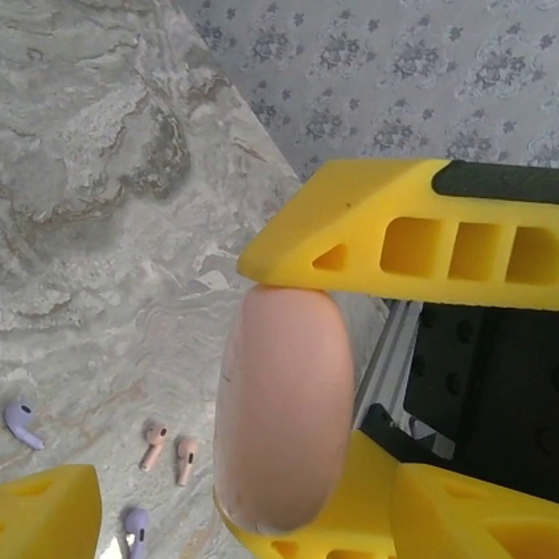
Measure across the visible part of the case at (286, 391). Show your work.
True span ≈ 4.3 cm
Edge pixels: (274, 531), (295, 290)
Apparent span = √((295 - 274)² + (531 - 290)²) = 242 px
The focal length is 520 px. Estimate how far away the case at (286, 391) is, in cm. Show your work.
Distance from the camera = focal length × true span / apparent span = 520 × 4.3 / 242 = 9.2 cm
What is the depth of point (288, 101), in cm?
65.5
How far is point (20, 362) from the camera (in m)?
0.322
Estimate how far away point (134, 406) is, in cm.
36.7
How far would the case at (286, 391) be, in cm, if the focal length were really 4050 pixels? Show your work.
Distance from the camera = focal length × true span / apparent span = 4050 × 4.3 / 242 = 72.0 cm
